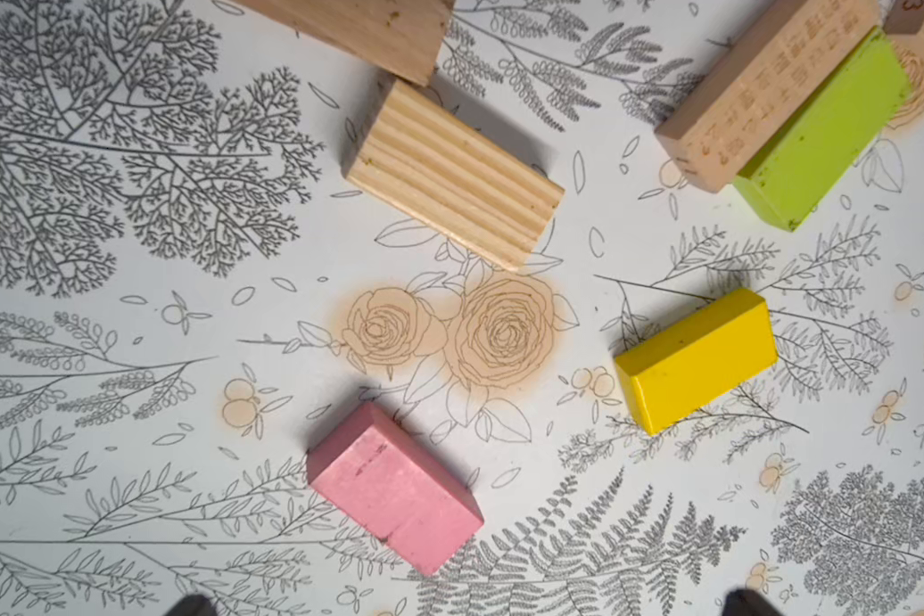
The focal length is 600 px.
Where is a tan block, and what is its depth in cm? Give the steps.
Pixel: (776, 64)
Opposite edges: (738, 36), (806, 99)
Apparent size = √((806 - 738)² + (99 - 36)²) = 93 px
True size ≈ 2.9 cm
Distance = focal length · true size / apparent size = 600 · 2.9 / 93 = 18.7 cm
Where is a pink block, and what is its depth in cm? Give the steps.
Pixel: (377, 472)
Opposite edges: (362, 525), (428, 453)
Apparent size = √((428 - 362)² + (525 - 453)²) = 98 px
True size ≈ 3.1 cm
Distance = focal length · true size / apparent size = 600 · 3.1 / 98 = 19.0 cm
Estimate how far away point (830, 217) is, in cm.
23.2
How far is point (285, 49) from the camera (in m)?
0.161
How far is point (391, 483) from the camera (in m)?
0.198
